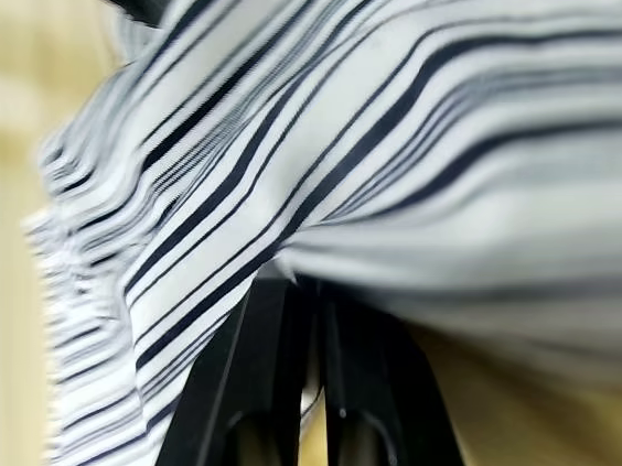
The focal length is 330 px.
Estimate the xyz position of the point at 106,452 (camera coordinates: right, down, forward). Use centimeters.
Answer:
(-10.4, 11.1, 16.9)

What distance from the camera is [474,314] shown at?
75 mm

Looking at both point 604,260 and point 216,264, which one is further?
point 216,264

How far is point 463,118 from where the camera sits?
8.6 cm

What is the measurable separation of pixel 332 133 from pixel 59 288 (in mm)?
231

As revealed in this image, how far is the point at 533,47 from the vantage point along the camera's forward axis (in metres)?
0.084

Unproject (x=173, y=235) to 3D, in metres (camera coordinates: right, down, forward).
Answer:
(-0.050, 0.001, 0.124)

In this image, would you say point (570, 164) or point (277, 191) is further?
point (277, 191)

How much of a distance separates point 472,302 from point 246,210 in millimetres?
71

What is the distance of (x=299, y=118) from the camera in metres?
0.098

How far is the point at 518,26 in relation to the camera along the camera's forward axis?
0.087 m

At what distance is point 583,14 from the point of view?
0.265 feet

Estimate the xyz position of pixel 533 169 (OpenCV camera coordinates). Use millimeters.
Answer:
(51, -15, 76)

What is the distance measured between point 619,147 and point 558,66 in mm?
25

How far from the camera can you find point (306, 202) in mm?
97

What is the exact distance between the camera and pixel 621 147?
0.233 ft

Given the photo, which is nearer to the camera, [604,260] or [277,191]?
[604,260]

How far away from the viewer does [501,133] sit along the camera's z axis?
8.1 cm

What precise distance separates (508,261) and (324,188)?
0.049 meters
